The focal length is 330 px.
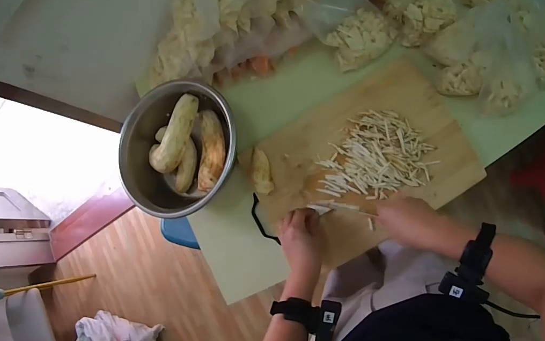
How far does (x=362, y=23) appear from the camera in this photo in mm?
559

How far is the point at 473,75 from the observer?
0.484 meters

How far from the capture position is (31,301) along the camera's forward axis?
3.919 feet

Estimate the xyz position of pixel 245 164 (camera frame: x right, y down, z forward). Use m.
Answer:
(-0.051, -0.011, 0.629)

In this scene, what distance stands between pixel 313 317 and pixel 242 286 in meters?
0.205

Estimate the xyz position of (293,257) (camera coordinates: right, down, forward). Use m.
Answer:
(0.034, 0.135, 0.501)

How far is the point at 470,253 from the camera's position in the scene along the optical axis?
33.6cm

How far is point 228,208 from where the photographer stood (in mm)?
631

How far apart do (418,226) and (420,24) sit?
36.8 centimetres

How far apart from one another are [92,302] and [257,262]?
144.3cm

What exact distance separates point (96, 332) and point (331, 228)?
1.234 metres

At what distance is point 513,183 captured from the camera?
39.27 inches

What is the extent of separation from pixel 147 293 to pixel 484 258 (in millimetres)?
1482

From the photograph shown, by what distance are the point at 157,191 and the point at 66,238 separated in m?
1.422

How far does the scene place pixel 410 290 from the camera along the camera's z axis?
0.429m

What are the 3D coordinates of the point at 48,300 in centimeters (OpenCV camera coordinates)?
(-144.8, 83.4, 166.1)

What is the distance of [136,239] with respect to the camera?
1.503 metres

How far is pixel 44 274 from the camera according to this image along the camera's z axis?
1.610 meters
